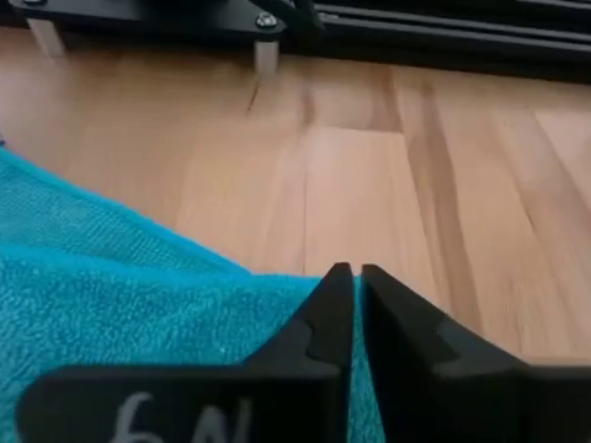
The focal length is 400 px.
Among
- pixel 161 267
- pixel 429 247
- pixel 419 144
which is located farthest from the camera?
pixel 419 144

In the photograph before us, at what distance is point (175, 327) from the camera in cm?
11.7

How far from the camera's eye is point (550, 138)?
0.199 metres

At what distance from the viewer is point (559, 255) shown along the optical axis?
0.155 meters

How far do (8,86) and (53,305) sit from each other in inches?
5.04

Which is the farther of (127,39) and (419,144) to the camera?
(127,39)

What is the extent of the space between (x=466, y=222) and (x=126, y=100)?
160 mm

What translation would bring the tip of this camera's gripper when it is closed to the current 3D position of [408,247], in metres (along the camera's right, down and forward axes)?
(0.026, -0.009, 0.043)

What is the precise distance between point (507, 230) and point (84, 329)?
6.14 inches

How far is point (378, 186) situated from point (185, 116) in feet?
0.302

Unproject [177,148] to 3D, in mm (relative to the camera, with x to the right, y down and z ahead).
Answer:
(-49, -31, 172)

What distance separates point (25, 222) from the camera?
0.140 m

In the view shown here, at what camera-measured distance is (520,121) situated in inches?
8.07

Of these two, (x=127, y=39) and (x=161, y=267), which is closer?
(x=161, y=267)

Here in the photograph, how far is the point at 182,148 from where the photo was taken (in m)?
0.173

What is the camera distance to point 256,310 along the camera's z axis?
4.80 inches

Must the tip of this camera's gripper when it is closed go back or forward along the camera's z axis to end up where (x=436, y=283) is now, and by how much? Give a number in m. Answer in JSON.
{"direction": "forward", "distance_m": 0.035}

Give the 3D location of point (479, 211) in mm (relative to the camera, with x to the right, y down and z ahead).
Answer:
(78, -4, 166)

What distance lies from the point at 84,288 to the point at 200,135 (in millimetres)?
83

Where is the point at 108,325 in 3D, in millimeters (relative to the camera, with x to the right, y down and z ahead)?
(-53, 30, 117)

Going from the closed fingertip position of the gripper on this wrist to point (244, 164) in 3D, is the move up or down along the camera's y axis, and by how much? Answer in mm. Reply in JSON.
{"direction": "up", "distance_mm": 43}

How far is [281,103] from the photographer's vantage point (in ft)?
0.638

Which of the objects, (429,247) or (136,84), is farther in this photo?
(136,84)

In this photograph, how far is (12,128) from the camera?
0.173m

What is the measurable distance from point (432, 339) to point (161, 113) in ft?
0.524

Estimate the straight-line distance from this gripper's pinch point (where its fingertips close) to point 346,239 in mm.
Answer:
45

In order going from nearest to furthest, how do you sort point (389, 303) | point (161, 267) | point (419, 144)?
point (389, 303) → point (161, 267) → point (419, 144)
